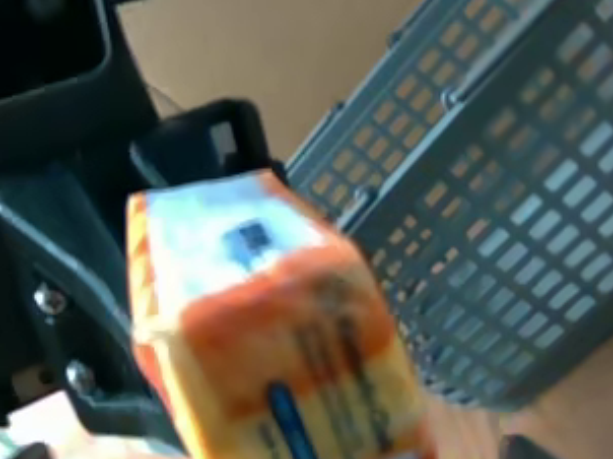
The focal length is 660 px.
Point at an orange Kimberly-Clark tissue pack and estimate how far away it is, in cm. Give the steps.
Position in the image: (275, 360)
Edge pixels: (183, 440), (409, 360)
Size in pixels = √((409 − 183)² + (440 − 360)²) = 240 px
Physical size ≈ 2.4 cm
Depth = focal length × physical size / size in pixels = 660 × 2.4 / 240 = 6.6 cm
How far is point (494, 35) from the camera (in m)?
0.724
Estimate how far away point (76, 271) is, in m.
0.132
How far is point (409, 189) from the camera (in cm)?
49.9
